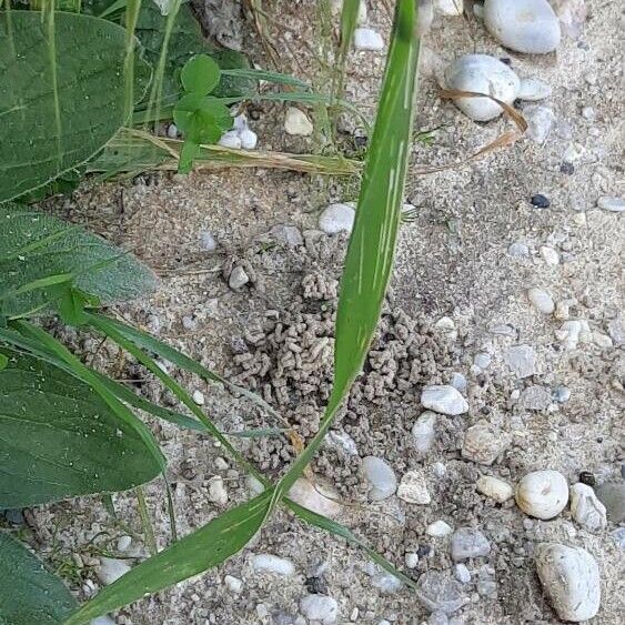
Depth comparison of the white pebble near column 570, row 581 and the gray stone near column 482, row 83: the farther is the gray stone.
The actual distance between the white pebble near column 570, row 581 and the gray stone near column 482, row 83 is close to 5.9 inches.
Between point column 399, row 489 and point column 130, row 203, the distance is 4.2 inches.
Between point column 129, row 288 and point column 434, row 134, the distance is 4.6 inches.
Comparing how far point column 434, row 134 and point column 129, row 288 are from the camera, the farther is point column 434, row 134.
